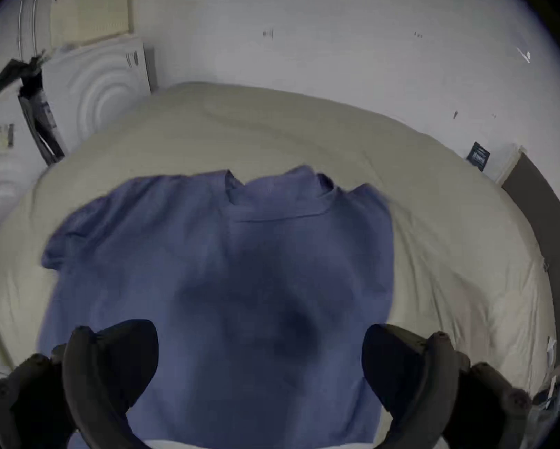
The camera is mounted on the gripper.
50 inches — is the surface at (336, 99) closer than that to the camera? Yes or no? Yes
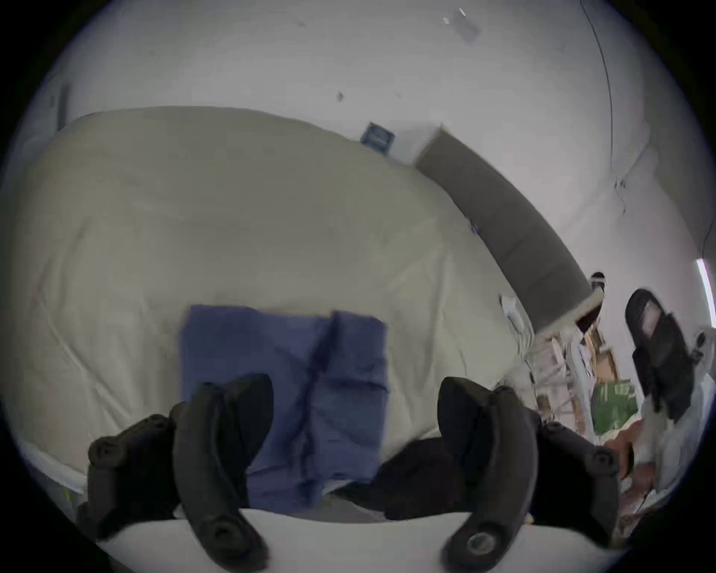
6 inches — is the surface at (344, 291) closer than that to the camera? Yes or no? No
